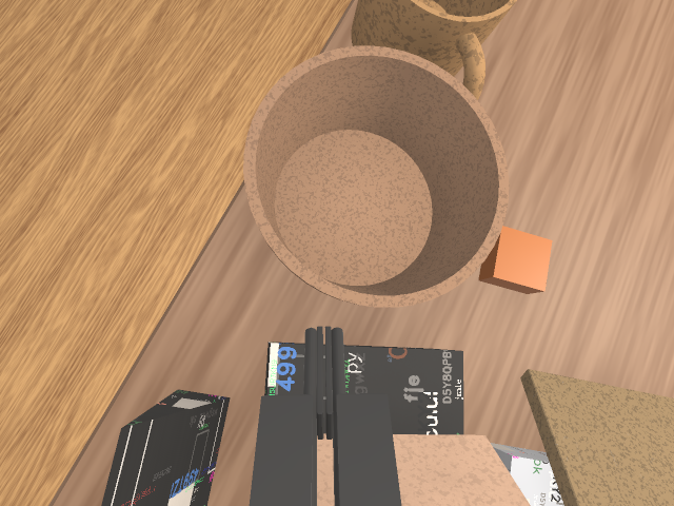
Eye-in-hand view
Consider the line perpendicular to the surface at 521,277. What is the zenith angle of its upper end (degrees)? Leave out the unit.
1
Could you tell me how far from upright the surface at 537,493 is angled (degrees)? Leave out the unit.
90
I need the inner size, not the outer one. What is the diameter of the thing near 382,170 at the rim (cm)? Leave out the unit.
11
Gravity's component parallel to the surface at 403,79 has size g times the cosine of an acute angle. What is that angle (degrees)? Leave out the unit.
8
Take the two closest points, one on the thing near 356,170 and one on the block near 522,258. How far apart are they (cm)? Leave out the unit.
3
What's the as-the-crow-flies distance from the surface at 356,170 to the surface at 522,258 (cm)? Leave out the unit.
10
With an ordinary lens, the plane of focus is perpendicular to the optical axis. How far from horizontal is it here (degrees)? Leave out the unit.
14
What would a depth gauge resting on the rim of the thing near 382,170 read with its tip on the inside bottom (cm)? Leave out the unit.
5
